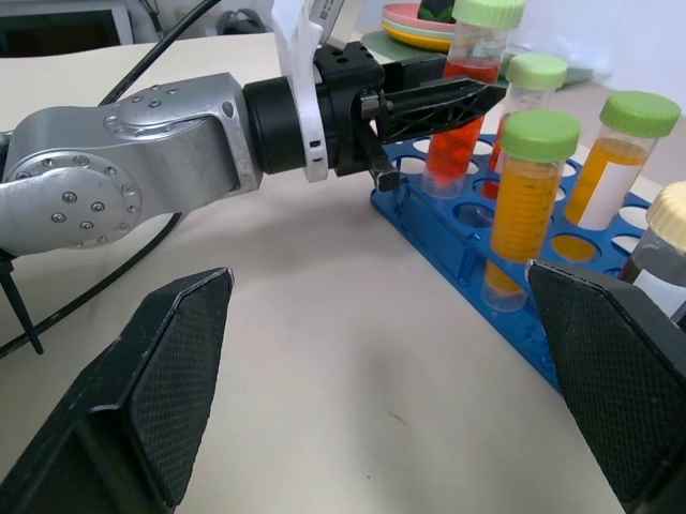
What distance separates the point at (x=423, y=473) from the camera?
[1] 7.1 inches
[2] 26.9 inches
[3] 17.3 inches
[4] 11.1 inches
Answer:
[1]
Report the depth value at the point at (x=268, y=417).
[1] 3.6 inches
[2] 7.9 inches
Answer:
[2]
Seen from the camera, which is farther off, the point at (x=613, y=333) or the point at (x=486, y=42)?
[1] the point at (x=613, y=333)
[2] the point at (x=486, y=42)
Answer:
[2]
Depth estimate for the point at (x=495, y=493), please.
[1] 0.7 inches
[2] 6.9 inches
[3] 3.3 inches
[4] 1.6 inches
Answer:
[2]
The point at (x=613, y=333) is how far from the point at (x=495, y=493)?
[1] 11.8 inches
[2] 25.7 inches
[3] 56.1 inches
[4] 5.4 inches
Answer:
[4]
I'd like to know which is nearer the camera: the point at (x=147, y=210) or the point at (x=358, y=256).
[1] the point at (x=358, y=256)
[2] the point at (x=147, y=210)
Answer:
[2]
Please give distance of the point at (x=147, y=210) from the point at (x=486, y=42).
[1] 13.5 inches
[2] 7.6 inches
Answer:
[2]
